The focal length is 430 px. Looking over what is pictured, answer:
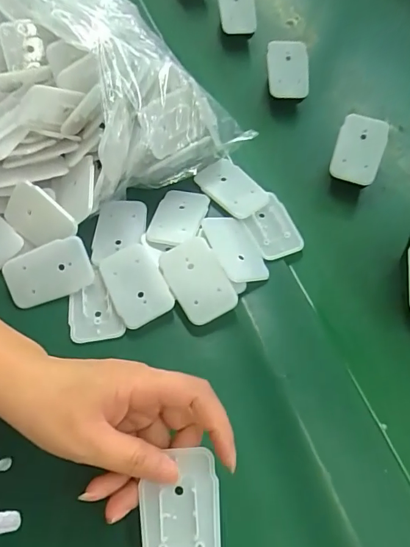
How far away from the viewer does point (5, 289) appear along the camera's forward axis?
1.176 feet

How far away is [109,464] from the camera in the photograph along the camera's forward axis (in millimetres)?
232

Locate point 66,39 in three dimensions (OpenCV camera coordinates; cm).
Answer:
(-11.3, -19.1, 35.1)

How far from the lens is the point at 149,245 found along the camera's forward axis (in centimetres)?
36.7

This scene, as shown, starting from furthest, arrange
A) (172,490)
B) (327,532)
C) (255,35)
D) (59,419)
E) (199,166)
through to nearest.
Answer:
1. (255,35)
2. (199,166)
3. (327,532)
4. (172,490)
5. (59,419)

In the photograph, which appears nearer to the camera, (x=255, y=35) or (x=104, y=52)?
(x=104, y=52)

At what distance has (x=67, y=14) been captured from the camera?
13.99 inches

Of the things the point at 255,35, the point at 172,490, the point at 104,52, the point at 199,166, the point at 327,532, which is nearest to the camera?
the point at 172,490

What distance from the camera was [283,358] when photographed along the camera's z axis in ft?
1.107

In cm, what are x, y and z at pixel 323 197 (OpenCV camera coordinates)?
(11.6, -7.4, 42.0)

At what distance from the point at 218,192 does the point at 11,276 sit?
0.191 metres

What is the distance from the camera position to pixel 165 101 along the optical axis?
353 mm

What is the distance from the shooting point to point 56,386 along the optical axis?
0.762ft

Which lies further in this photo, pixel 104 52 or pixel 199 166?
pixel 199 166

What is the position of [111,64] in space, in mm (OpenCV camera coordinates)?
(-77, -171, 353)

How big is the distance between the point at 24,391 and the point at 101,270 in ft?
0.484

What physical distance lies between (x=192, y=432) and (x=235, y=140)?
24.9 centimetres

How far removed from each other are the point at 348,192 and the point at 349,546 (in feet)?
0.936

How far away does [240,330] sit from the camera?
13.50 inches

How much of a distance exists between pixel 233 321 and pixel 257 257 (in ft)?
0.190

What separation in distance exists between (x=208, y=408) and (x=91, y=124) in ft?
0.885

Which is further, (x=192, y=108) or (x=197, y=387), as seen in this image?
(x=192, y=108)

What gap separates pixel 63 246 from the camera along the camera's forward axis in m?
0.351
